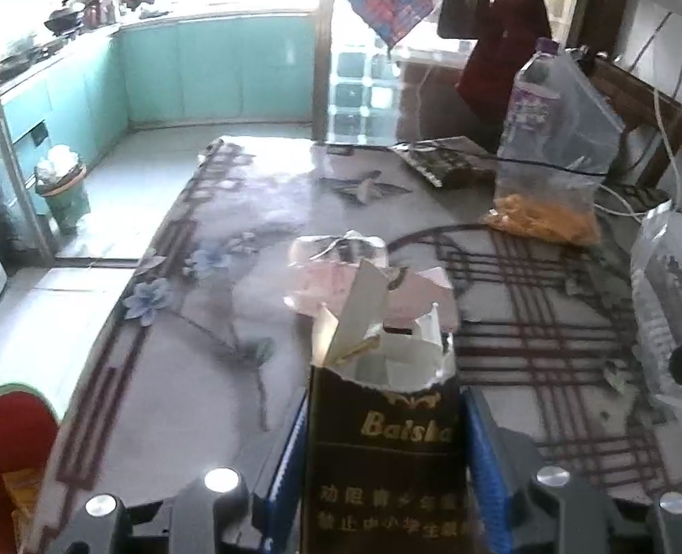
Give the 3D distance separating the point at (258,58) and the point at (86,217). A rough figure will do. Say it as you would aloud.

Fifty-three inches.

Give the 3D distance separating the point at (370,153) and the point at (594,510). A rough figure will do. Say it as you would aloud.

Twenty-six inches.

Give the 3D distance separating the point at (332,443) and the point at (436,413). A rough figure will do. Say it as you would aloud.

One inch.

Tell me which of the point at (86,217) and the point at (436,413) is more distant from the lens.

The point at (86,217).

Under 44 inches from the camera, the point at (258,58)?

No.

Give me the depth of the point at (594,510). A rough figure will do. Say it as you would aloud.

Two inches.

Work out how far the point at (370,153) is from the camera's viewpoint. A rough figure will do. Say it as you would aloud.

Twenty-seven inches.

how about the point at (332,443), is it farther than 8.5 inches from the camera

No.

